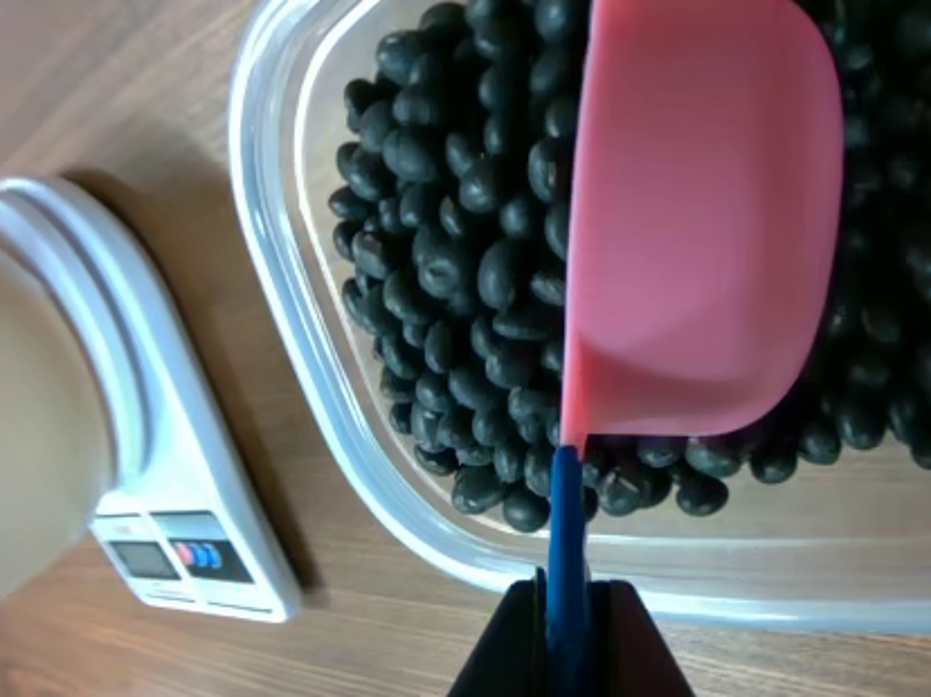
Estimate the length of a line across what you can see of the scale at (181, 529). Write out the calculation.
Actual span ≈ 21.2 cm
Edge pixels: (19, 179), (226, 614)
Apparent span = √((226 − 19)² + (614 − 179)²) = 482 px
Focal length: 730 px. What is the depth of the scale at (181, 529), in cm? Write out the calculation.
Depth = focal length × actual span / apparent span = 730 × 21.2 / 482 = 32.1 cm
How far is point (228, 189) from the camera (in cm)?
26.5
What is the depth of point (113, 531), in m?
0.379
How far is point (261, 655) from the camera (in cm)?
38.3
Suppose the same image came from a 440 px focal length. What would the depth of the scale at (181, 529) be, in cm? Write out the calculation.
Depth = focal length × actual span / apparent span = 440 × 21.2 / 482 = 19.4 cm
